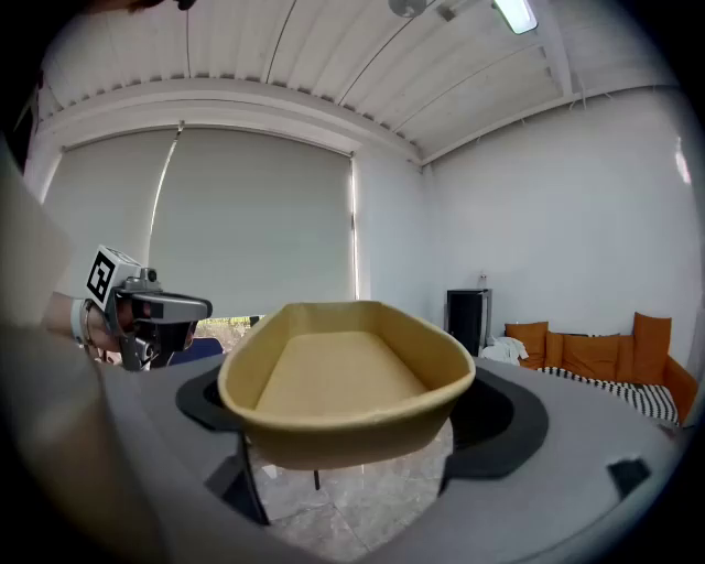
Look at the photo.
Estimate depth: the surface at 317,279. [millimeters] About 1419 mm.
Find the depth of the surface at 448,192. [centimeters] About 173.9 cm.
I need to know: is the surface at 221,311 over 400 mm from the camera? Yes.
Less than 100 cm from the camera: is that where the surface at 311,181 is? No.
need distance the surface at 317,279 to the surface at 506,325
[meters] About 1.782 m.
